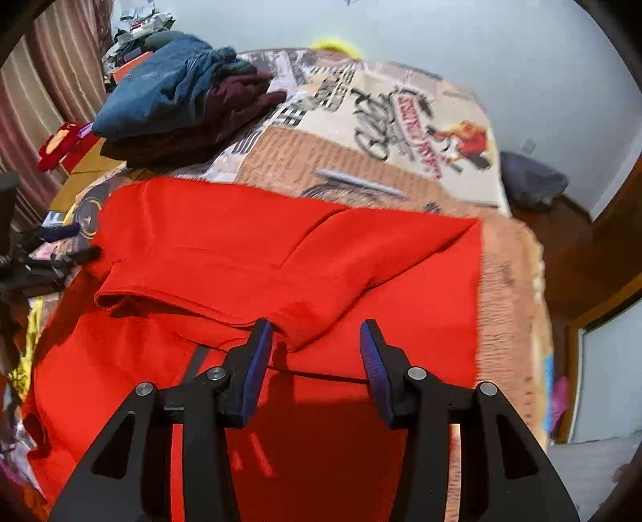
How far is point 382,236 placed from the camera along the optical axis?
0.19 metres

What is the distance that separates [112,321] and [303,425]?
194 mm

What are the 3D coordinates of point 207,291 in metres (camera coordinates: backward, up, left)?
(-0.174, -0.019, 0.079)

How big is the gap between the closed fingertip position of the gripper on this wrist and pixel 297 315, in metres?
0.02

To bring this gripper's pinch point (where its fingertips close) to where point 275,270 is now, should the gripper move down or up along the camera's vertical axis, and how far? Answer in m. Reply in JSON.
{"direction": "up", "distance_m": 0.033}

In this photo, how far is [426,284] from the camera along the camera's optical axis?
0.578ft

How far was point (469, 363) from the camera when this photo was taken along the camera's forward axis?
0.13 meters

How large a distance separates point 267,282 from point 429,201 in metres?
0.26

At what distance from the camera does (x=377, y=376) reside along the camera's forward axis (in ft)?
0.28

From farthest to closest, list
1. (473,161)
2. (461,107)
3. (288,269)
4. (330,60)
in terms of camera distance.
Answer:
(330,60) → (461,107) → (473,161) → (288,269)

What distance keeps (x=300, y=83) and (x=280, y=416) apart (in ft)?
2.13

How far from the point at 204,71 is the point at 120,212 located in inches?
8.80

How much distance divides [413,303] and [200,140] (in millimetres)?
349

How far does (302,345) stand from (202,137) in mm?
324

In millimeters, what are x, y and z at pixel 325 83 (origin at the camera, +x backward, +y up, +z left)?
(-462, 424, -30)

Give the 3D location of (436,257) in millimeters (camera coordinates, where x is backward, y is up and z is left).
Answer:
(-194, 7, -106)

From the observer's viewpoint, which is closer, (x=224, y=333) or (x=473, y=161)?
(x=224, y=333)

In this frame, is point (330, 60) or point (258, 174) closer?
point (258, 174)

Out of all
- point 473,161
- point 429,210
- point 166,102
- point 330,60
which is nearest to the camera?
point 166,102

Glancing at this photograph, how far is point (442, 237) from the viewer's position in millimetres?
201

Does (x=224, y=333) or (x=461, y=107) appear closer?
(x=224, y=333)

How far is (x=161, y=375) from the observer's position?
14.8 cm

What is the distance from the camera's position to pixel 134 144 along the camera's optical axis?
301mm

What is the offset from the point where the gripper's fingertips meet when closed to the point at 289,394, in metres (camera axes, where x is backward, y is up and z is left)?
(-0.010, -0.044, 0.015)

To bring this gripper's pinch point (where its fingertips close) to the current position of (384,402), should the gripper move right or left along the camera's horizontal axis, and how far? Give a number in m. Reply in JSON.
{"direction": "right", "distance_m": 0.023}

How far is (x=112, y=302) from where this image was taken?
0.565 feet

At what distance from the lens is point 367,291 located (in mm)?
176
